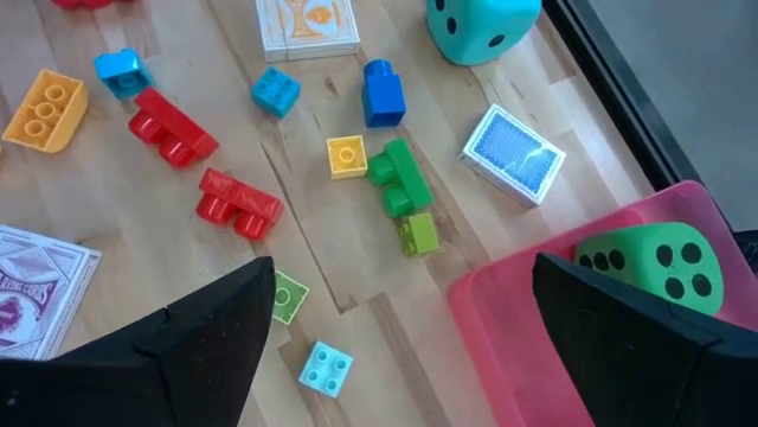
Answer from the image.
Query: the small yellow plastic block at 346,155 how wide
Report lengths in mm. Tell me briefly.
Result: Maybe 32 mm.
Query: How far away from the viewer does the small yellow plastic block at 346,155 sit in mm? Tell me briefly.
Result: The camera is 345 mm from the small yellow plastic block at 346,155.
